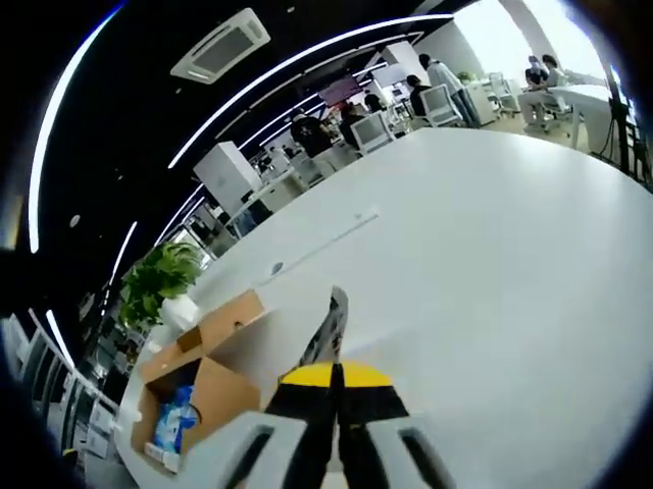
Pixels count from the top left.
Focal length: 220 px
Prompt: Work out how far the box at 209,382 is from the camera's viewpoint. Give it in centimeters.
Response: 16.9 centimeters.

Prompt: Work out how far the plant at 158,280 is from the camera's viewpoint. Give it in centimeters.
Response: 50.3 centimeters.

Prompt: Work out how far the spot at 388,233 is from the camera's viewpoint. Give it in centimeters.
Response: 33.4 centimeters.

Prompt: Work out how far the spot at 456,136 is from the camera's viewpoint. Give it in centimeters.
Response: 50.3 centimeters.

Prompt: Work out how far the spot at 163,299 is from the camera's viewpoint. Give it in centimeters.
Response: 51.2 centimeters.

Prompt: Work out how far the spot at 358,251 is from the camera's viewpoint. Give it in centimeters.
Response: 34.7 centimeters.

